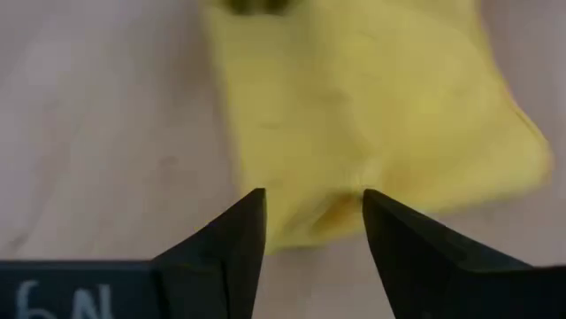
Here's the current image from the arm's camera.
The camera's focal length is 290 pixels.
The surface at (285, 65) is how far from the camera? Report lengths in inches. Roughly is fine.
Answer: Approx. 7 inches.
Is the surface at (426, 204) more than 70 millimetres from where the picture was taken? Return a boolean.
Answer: True
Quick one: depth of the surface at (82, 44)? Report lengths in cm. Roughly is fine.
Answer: Approx. 16 centimetres.
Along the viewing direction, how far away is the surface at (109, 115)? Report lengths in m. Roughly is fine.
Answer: Approx. 0.16 metres.
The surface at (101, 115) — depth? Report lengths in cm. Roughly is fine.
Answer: Approx. 15 centimetres.
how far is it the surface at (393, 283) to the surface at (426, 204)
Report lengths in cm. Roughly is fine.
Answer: Approx. 9 centimetres.
